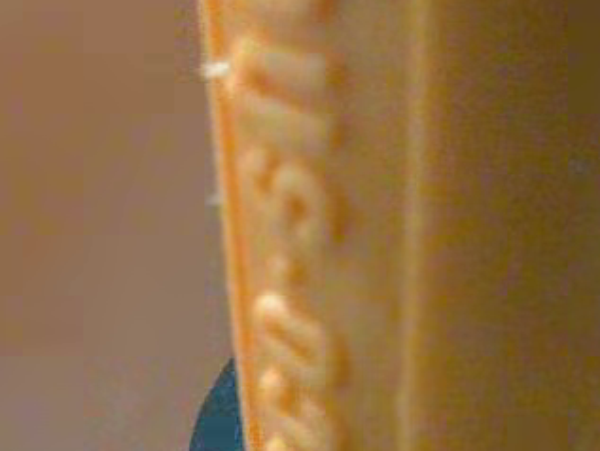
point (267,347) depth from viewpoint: 65 mm
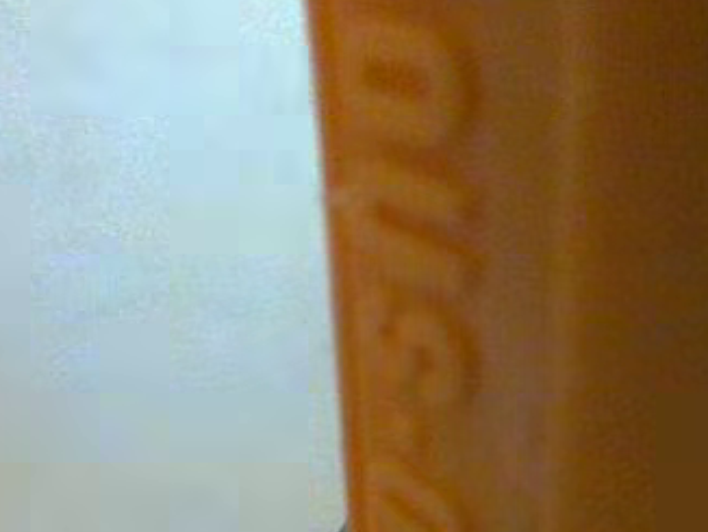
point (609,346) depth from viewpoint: 44 mm
